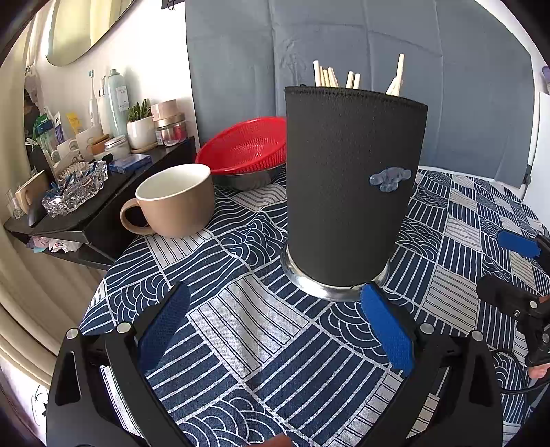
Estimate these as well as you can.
The range from the camera to the surface at <381, 114> is 8.9 centimeters.
From the surface at <381, 114> to the surface at <359, 200> it is 5.4 centimeters.
Of the surface at <257, 214> and the surface at <439, 327>, the camera is farther from the surface at <257, 214>.
